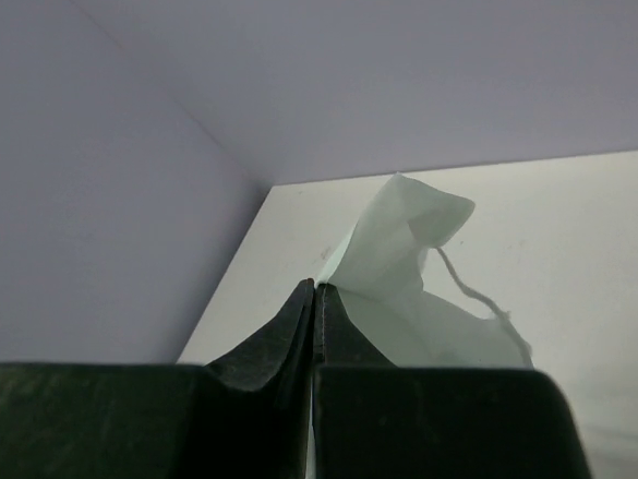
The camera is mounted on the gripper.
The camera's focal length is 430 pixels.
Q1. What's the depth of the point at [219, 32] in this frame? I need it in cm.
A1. about 66.0 cm

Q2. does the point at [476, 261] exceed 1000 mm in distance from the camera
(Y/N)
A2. N

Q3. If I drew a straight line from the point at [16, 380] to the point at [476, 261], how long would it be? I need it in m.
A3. about 0.593 m

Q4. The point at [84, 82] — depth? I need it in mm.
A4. about 746 mm

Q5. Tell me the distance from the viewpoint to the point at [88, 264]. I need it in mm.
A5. about 752 mm

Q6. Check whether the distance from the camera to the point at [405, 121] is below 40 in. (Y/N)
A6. Y

